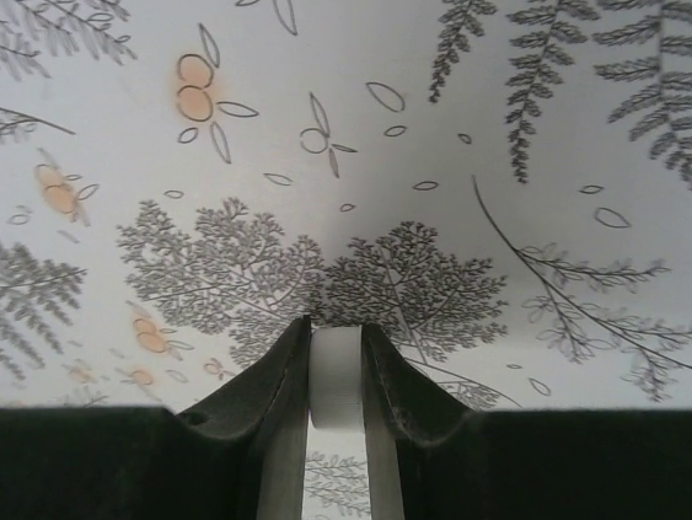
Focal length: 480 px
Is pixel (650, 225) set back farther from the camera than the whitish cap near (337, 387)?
No

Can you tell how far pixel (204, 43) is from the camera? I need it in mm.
About 112 millimetres

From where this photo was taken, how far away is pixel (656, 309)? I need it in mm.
About 124 millimetres

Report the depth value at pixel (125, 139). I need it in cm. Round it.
About 13 centimetres

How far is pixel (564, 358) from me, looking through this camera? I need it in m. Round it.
About 0.14 metres

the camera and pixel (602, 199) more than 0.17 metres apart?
No

